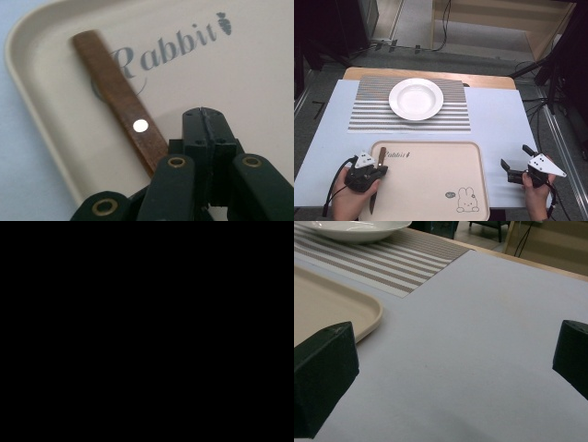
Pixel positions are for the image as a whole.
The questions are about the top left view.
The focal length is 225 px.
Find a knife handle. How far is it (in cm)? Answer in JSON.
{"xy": [119, 97], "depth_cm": 11.2}
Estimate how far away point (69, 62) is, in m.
0.120
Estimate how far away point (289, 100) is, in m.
0.133
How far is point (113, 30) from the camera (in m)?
0.133
